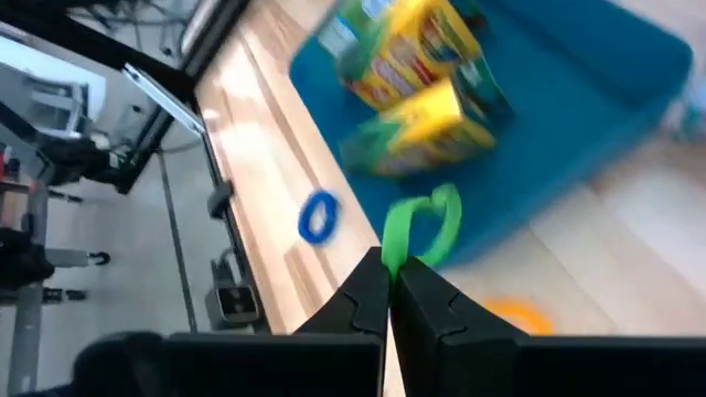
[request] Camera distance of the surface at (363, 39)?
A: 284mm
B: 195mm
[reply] A
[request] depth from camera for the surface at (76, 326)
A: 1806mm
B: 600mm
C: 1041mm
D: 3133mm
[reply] D
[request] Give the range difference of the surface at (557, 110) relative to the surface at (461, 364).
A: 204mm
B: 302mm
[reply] A
